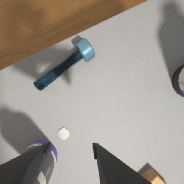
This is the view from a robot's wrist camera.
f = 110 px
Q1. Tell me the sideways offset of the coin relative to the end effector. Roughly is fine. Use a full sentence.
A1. The arm's lateral step to align the jaws with the coin is 3 cm to the left.

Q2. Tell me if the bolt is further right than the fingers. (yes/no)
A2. no

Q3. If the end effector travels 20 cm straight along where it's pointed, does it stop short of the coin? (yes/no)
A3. no

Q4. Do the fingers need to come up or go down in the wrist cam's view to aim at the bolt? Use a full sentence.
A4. Going by the hand-eye camera, the hand must shift toward the bolt up.

